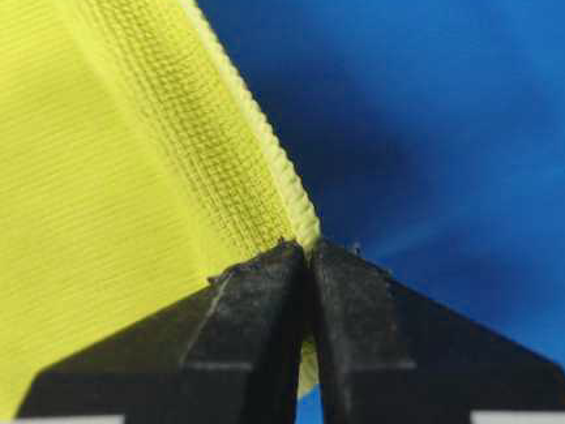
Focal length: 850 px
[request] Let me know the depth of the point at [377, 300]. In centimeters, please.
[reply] The point at [377, 300] sits about 11.4 centimeters away.
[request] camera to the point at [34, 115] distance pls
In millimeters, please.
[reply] 204 millimeters from the camera.
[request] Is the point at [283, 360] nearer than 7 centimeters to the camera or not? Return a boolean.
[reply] false
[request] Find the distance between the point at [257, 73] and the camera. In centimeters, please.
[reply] 23.0 centimeters.
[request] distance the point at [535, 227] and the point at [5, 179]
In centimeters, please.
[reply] roughly 13.2 centimeters
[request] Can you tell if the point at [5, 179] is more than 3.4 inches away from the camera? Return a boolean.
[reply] true
